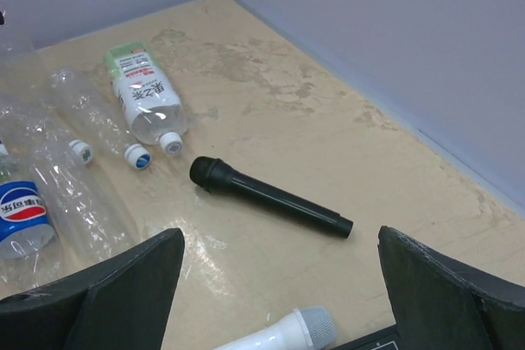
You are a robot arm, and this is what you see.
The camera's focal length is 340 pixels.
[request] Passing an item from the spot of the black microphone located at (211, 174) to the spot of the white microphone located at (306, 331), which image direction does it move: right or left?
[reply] Right
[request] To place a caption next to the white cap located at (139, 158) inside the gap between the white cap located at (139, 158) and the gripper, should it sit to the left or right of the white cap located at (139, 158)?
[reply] Right
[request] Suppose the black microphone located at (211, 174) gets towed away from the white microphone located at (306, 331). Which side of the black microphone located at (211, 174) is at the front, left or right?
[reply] Left
